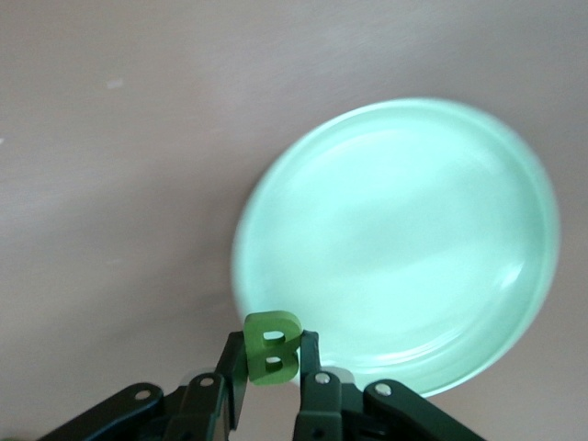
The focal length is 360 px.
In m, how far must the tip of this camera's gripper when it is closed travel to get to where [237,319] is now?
0.090

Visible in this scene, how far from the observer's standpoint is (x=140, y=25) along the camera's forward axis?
200 mm

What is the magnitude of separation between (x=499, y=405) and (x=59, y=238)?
1.140 feet

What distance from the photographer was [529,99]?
224 millimetres

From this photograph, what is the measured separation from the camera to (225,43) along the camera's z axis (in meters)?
0.205

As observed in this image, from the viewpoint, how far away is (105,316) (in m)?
0.242

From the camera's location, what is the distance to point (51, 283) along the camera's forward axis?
234mm

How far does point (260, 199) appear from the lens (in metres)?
0.207

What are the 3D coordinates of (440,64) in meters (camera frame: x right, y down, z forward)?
(0.088, -0.096, 0.215)

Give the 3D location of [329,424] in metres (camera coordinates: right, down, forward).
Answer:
(0.008, 0.051, 0.088)

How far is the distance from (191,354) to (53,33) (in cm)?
21.7

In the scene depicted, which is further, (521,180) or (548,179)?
(548,179)

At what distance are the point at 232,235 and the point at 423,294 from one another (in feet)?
0.452

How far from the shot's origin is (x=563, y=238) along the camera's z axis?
0.249m

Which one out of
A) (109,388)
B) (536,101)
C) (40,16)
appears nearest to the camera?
(40,16)

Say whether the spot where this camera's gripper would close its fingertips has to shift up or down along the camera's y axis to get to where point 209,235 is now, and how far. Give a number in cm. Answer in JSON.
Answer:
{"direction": "up", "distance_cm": 5.1}

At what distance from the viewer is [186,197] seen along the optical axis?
225 millimetres

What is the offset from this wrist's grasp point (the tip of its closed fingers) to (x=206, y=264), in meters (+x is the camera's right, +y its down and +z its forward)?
(-0.049, -0.032, 0.073)

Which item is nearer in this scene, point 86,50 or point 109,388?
point 86,50

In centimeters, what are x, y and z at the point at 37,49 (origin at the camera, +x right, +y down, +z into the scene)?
(-14.7, -9.8, 20.0)

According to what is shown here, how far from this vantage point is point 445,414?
0.097 metres

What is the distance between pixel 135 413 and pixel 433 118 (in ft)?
0.657

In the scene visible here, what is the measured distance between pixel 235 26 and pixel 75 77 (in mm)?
98

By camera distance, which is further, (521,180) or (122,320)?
(122,320)

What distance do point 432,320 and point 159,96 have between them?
0.234 metres

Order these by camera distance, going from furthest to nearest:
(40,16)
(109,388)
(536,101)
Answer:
(109,388), (536,101), (40,16)

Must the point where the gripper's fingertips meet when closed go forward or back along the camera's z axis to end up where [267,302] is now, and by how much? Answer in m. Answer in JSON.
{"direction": "forward", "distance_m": 0.071}
